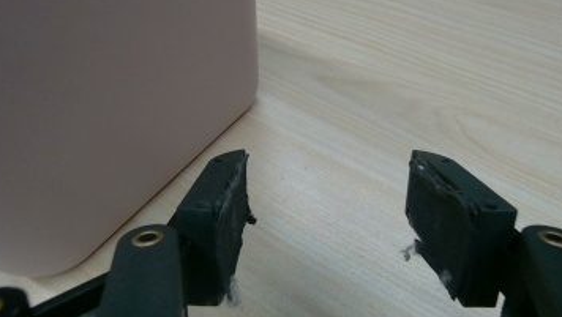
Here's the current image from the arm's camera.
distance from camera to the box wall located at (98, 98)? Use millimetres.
The depth is 114 millimetres.

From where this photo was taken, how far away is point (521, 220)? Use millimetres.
It's roughly 158 millimetres from the lens.

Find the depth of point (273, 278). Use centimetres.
The depth is 14.2 centimetres.

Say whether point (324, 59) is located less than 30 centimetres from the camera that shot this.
yes

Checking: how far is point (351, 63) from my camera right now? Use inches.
Depth: 9.0 inches.

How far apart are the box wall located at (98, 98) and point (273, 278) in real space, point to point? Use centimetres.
Around 9.3 centimetres.

